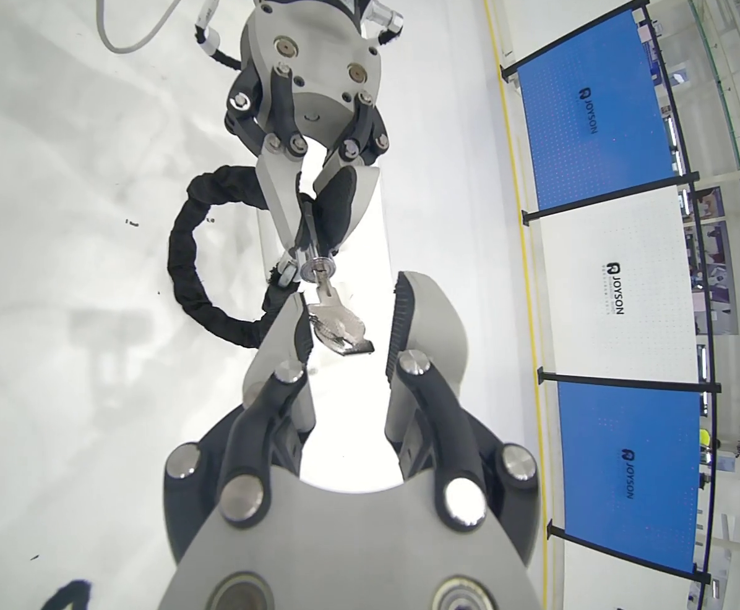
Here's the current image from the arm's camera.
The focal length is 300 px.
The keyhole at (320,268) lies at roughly 0.154 m from the camera.
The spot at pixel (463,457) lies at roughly 0.065 m from the camera.
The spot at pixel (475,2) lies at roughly 2.375 m from the camera.
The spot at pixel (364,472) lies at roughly 0.509 m from the camera.
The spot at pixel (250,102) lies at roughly 0.136 m from the camera.
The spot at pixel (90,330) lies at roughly 0.280 m from the camera.
